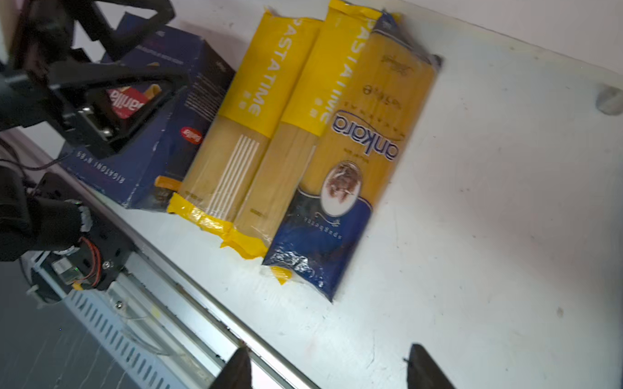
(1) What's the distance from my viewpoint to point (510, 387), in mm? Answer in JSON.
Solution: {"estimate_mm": 276}
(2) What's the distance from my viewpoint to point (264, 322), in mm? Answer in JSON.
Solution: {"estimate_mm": 352}
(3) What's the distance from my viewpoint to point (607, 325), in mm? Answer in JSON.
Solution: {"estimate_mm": 262}
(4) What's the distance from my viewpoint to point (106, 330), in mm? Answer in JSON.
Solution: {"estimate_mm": 407}
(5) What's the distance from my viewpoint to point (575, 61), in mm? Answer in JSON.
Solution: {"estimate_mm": 245}
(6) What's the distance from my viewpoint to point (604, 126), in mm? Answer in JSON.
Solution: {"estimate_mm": 285}
